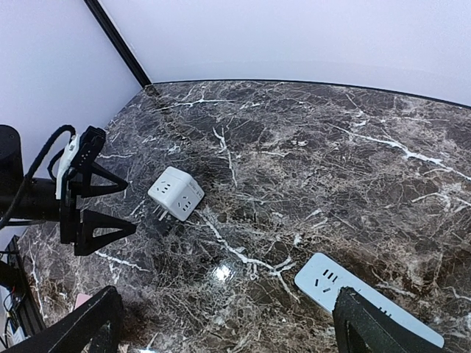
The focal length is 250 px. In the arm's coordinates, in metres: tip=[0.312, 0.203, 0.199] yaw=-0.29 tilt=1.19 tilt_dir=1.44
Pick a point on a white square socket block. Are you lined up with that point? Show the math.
White square socket block: pixel (175, 190)
Where the gripper would land if lowered straight down: (293, 334)
Offset right in the image ~ -0.133 m
Offset up in the image ~ 0.193 m
Image right, in the arm's axes = (cos(yaw), sin(yaw)) = (cos(-0.29), sin(-0.29)) = (0.958, -0.286)
Image up, in the arm's axes = (-sin(yaw), cos(yaw)) = (0.286, 0.958)
Move = offset right * image right + offset up * image up = -0.133 * (0.958, -0.286) + 0.193 * (0.286, 0.958) = (-0.072, 0.223) m
Target = tip + move = (0.312, 0.203) + (-0.072, 0.223) = (0.240, 0.426) m
Length of the move = sqrt((-0.072)**2 + 0.223**2) = 0.234 m
Lined up (within 0.02 m)? 0.234 >= 0.02, so no
